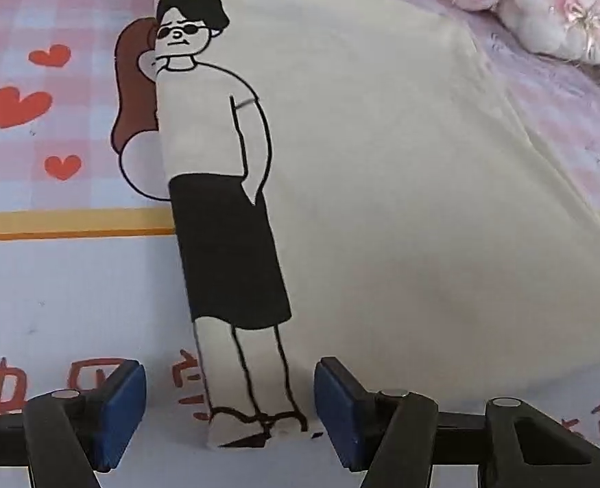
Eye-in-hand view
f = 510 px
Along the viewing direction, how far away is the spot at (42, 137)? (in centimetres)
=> Roughly 21.4 centimetres.
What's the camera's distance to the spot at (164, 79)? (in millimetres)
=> Roughly 231 millimetres.
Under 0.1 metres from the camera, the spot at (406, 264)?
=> No.
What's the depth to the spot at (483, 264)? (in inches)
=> Roughly 9.0 inches.
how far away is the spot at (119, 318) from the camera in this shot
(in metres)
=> Roughly 0.174 metres.
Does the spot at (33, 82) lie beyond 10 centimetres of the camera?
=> Yes.
